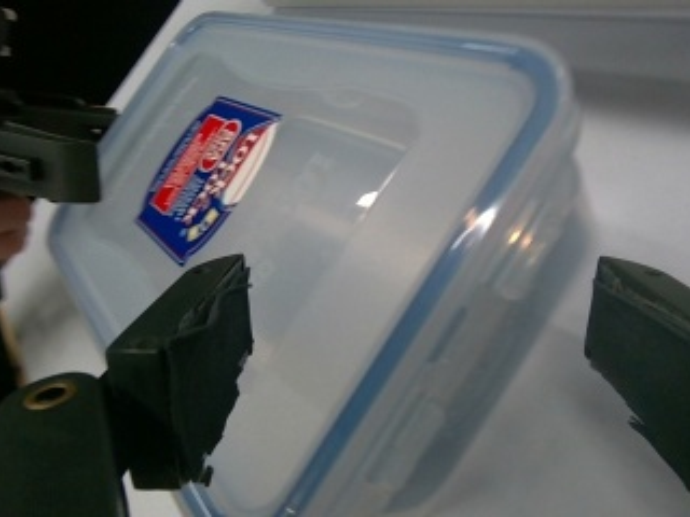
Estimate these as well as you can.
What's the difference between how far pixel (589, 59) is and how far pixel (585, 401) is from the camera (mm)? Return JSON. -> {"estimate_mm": 37}
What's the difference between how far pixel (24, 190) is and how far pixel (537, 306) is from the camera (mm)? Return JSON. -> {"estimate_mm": 52}
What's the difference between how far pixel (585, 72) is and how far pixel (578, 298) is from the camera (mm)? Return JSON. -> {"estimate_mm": 26}
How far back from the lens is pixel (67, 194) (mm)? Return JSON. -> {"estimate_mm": 181}
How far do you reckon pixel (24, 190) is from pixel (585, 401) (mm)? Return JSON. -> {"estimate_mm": 208}
